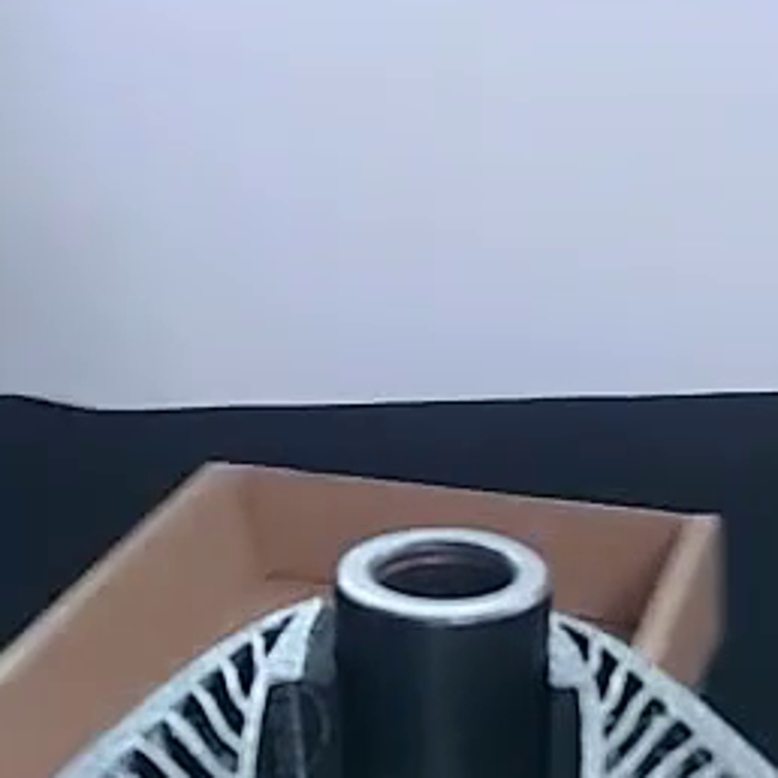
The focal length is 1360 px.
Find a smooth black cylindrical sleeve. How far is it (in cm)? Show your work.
Pixel: (438, 607)
Edge pixels: (342, 755), (547, 755)
Size in the image = 547 − 342 = 205 px
Real size ≈ 1.9 cm
Depth = focal length × real size / size in the image = 1360 × 1.9 / 205 = 12.6 cm
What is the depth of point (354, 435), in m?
0.492
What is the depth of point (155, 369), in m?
0.519
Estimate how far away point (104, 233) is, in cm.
49.7
